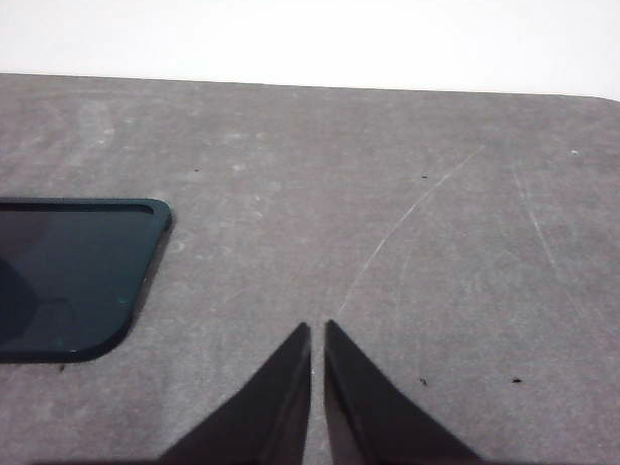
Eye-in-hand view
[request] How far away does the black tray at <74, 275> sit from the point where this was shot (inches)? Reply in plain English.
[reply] The z-distance from the camera to the black tray at <74, 275> is 12 inches.
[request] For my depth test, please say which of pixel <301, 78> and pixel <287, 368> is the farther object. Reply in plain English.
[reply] Ranking pixel <301, 78> and pixel <287, 368> by depth, the farther comes out as pixel <301, 78>.
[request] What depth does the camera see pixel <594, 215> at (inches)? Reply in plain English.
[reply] From the look of it, pixel <594, 215> is 16 inches from the camera.
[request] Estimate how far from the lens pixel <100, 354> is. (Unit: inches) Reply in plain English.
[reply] Pixel <100, 354> lies at roughly 10 inches from the camera.
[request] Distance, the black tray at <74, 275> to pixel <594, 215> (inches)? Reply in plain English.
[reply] The black tray at <74, 275> and pixel <594, 215> sit about 17 inches from each other.
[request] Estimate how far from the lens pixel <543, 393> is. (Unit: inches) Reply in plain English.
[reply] Pixel <543, 393> appears at a camera distance of 10 inches.
